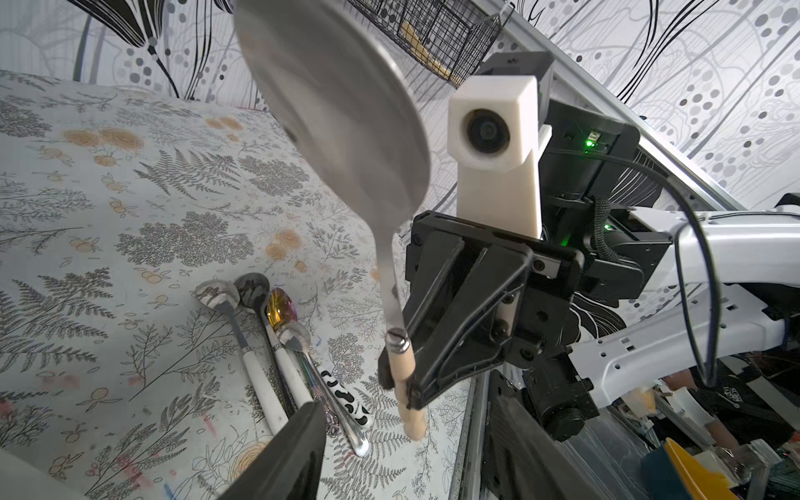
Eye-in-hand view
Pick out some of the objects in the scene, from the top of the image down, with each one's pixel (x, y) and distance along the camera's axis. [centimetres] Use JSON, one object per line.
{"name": "black wire basket", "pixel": [470, 30], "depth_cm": 52.1}
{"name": "silver metal spoon", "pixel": [253, 288], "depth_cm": 32.6}
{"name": "spoon with white handle", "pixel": [253, 288], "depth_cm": 32.6}
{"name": "silver metal spoon", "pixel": [221, 296], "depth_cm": 31.1}
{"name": "silver metal spoon", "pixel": [295, 341], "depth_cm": 32.2}

